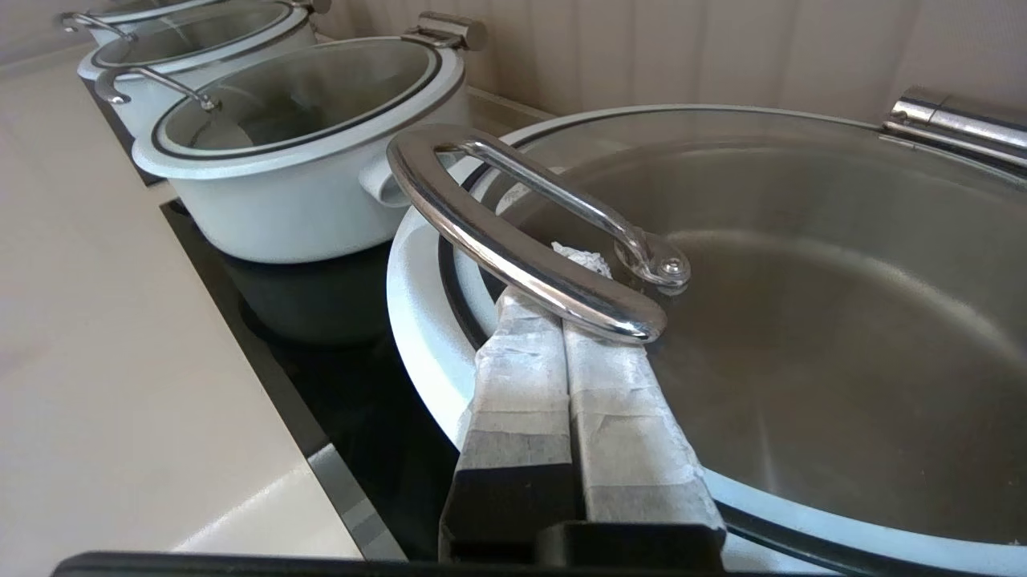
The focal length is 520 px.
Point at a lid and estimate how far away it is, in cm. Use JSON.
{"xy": [301, 97], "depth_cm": 61.0}
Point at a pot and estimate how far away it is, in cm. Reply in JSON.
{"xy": [832, 231], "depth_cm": 30.5}
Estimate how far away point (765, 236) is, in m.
0.32
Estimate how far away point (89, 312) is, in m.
0.49
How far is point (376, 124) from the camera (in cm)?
43.3
